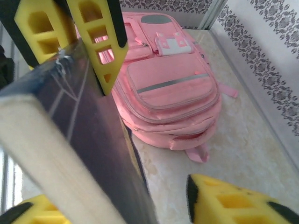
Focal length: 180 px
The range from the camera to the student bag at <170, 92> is 0.430 metres.
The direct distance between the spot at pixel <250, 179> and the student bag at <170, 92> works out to 0.323 metres.
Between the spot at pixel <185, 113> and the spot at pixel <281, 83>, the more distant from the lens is the spot at pixel <281, 83>.
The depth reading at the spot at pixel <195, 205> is 0.077 metres.
